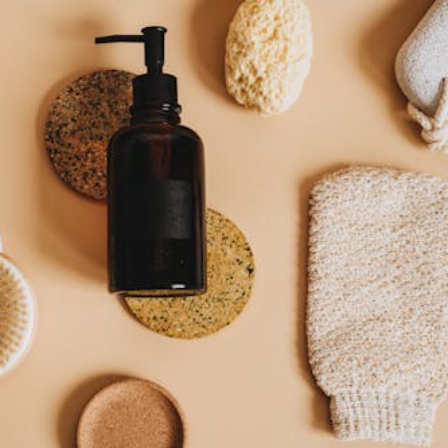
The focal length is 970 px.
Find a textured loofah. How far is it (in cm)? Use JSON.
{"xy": [385, 299], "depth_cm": 77.7}
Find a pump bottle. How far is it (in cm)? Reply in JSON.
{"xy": [155, 186], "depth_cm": 72.4}
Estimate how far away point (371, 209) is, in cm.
78.1
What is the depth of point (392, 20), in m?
0.80
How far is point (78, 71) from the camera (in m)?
0.80
